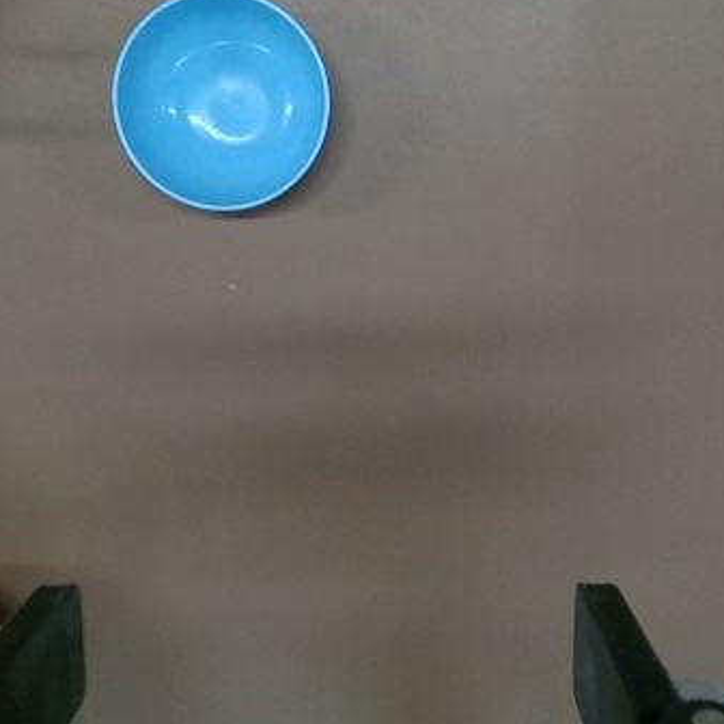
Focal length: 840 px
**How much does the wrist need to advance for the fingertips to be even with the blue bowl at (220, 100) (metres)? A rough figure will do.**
0.40 metres

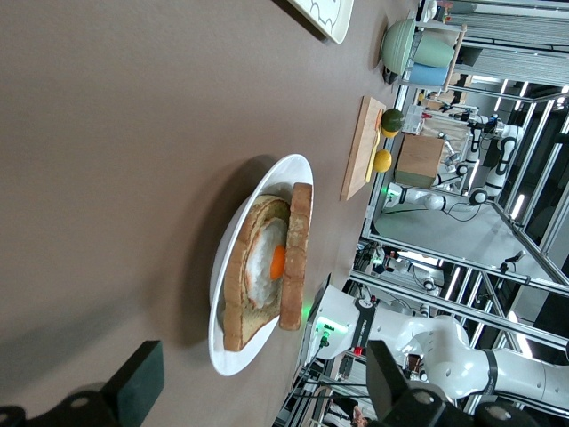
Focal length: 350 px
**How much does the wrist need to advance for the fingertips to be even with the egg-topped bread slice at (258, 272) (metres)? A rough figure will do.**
0.15 metres

